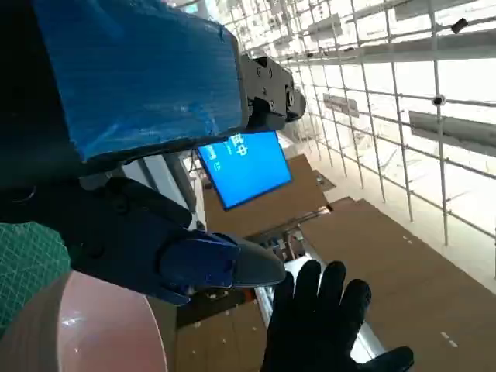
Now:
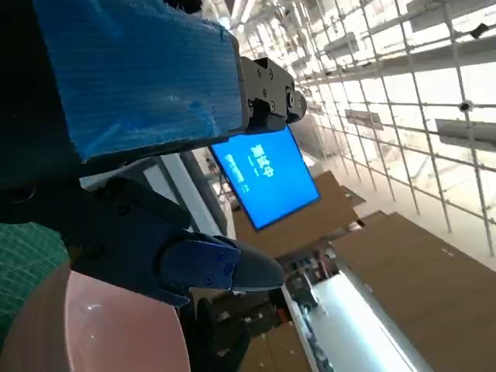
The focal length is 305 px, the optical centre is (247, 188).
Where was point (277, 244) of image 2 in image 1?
[246, 224]
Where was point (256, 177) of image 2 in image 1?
[228, 155]
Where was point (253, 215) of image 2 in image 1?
[223, 194]
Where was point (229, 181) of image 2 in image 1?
[201, 158]
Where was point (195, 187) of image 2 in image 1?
[166, 165]
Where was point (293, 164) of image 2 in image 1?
[268, 146]
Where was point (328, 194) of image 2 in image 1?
[301, 178]
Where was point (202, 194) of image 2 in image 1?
[172, 171]
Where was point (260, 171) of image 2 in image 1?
[234, 149]
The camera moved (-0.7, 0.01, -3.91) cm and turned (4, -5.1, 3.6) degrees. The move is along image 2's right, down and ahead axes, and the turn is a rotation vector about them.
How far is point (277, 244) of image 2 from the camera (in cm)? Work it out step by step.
Same point in image 1: (246, 224)
Lens distortion: small
Corrected for the turn = (246, 224) rotated by (-4, 5.1, -3.6) degrees = (276, 245)
Parallax in x = 276 - 277 = -1 px, too small to triangulate
Depth ≈ 374.2 cm
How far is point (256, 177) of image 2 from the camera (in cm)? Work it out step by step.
Same point in image 1: (228, 155)
Lens distortion: small
Corrected for the turn = (228, 155) rotated by (-4, 5.1, -3.6) degrees = (254, 177)
Parallax in x = 254 - 256 = -2 px, too small to triangulate
Depth ≈ 134.6 cm
